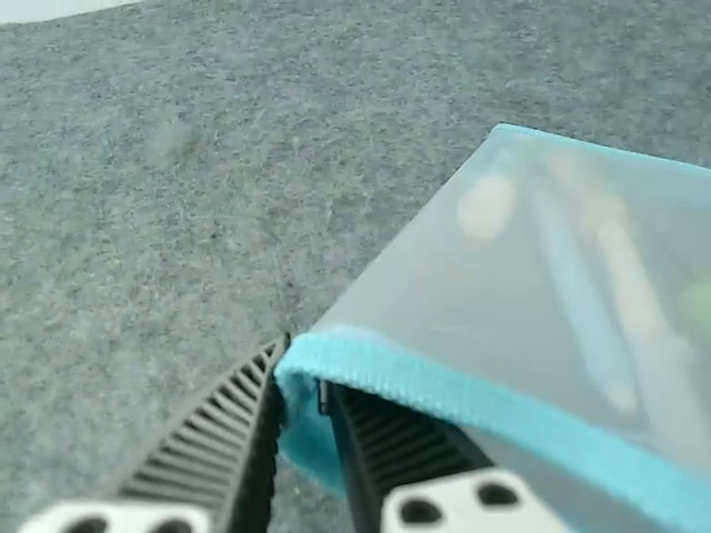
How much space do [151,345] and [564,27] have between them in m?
0.28

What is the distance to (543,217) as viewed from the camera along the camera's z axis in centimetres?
22.9

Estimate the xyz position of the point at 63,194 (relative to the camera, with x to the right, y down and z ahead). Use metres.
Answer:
(-0.146, -0.039, 0.254)

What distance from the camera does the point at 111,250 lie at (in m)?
0.24

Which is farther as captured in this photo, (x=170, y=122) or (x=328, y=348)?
(x=170, y=122)

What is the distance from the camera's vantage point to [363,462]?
0.09 m

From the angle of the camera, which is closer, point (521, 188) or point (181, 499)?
point (181, 499)

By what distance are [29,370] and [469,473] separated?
20.3 centimetres

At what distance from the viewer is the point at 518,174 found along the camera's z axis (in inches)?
9.51

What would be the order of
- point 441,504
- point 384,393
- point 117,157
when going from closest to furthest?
point 441,504 → point 384,393 → point 117,157

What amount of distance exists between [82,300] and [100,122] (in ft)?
0.36

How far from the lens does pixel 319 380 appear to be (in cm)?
11.2

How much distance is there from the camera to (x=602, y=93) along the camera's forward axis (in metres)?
0.27

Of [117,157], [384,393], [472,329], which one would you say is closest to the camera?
[384,393]

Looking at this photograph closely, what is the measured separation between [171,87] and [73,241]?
0.11 m

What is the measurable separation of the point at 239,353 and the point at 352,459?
126 millimetres

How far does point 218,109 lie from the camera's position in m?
0.28

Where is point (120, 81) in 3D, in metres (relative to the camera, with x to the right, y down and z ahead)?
(-0.137, -0.111, 0.296)

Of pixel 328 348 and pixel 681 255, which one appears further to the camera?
pixel 681 255

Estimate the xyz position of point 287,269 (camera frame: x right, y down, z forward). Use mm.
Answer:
(-30, -1, 226)

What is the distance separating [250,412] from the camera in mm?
100

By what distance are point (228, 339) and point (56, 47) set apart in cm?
23.6

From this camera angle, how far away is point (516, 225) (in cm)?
22.7
